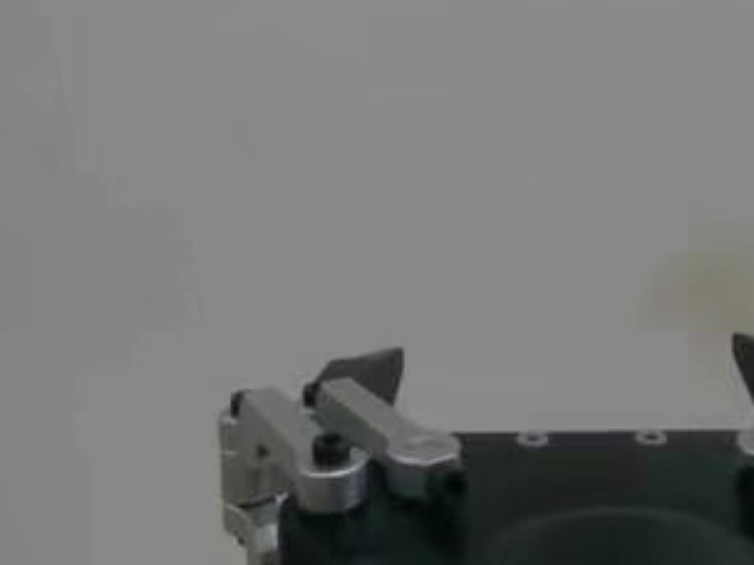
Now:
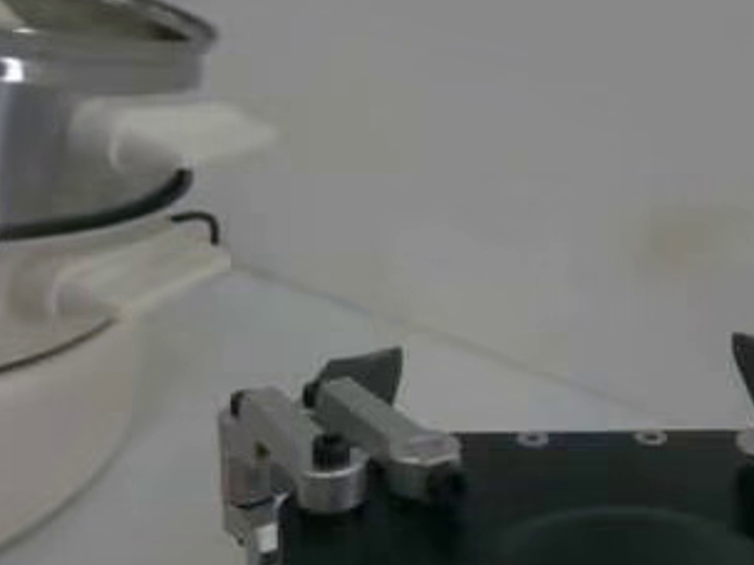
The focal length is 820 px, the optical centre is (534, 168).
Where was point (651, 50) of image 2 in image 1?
[428, 353]
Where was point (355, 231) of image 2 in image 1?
out of view
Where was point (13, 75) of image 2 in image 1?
out of view
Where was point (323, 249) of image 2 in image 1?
out of view
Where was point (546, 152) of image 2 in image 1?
hidden
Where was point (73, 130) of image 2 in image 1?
out of view
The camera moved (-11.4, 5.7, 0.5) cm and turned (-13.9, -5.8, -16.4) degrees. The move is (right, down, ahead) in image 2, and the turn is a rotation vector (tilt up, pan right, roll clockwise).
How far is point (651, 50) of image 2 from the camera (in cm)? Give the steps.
In image 1: (428, 353)
Lens distortion: small
With the camera's turn undone = (428, 353) rotated by (13.9, 5.8, 16.4) degrees = (494, 128)
Shift in x = 494 - 651 = -157 px
Pixels from centre = 494 - 534 = -40 px
Depth = (focal length * move right - pixels from centre * move ahead) / shift = (820 * (-11.4) - (-40) * 0.5) / (-157) = (-9348 - (-20)) / (-157) = -9328 / (-157) = 59.4 cm
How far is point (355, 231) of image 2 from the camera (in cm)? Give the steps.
In image 1: out of view, so can't triangulate
Estimated depth ≈ 65.9 cm
